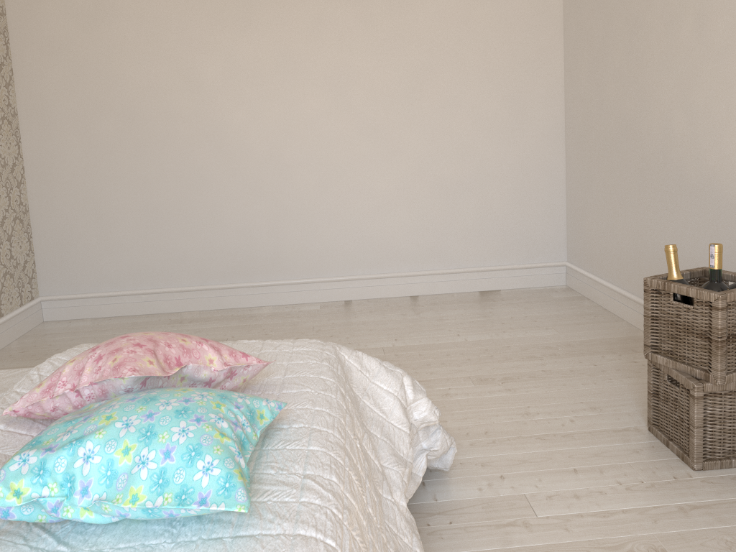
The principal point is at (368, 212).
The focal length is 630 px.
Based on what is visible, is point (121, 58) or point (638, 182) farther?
point (121, 58)

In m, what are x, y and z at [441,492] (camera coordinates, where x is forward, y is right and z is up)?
(1.83, 0.21, -0.81)

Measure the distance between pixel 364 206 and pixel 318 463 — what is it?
297 cm

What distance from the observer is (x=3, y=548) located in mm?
832

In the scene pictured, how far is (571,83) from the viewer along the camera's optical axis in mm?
3886

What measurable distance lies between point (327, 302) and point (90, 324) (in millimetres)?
1422

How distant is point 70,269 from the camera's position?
391cm

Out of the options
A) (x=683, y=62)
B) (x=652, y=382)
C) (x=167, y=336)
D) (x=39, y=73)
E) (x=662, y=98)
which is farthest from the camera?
(x=39, y=73)

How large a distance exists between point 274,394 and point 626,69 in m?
2.62

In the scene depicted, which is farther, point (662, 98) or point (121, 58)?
point (121, 58)

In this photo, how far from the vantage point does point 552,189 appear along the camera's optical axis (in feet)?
13.3

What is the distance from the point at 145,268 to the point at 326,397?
2.92m

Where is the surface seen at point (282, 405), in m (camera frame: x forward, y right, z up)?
(1.17, -0.16, -0.36)

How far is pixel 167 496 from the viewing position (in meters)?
0.85

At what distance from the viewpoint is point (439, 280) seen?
160 inches

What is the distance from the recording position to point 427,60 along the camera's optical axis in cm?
392

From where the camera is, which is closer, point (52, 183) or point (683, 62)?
point (683, 62)

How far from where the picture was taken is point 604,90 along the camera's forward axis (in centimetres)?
344

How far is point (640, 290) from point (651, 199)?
0.48 meters

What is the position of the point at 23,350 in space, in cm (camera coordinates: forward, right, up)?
(337, -183, -73)

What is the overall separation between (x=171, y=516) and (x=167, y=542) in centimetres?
4

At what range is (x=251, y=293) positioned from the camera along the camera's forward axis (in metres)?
4.00

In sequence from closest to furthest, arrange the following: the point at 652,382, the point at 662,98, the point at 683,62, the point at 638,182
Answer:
the point at 652,382 < the point at 683,62 < the point at 662,98 < the point at 638,182
